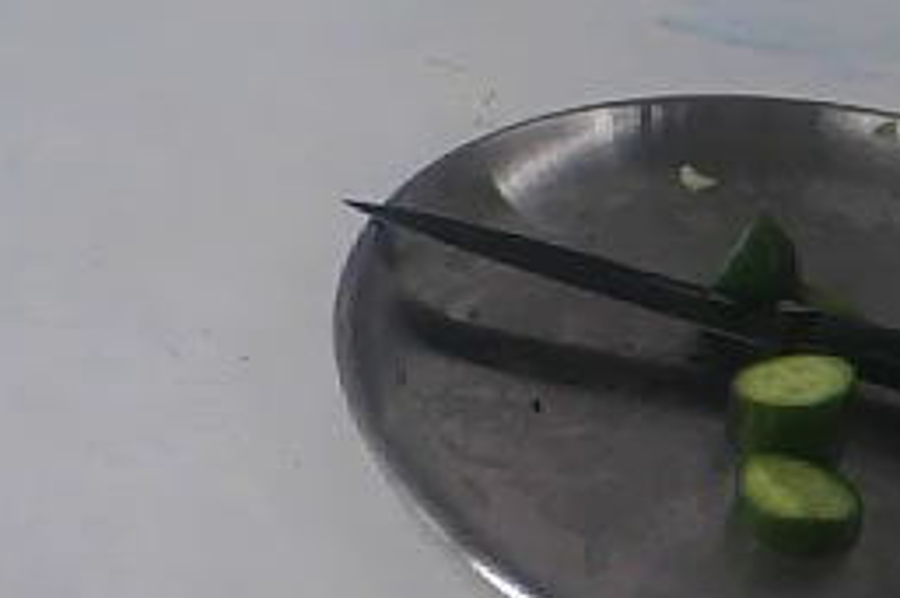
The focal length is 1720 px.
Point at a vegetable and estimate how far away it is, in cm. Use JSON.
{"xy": [789, 403], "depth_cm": 39.9}
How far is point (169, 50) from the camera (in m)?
0.56
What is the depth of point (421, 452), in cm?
39.5
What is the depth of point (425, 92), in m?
0.56
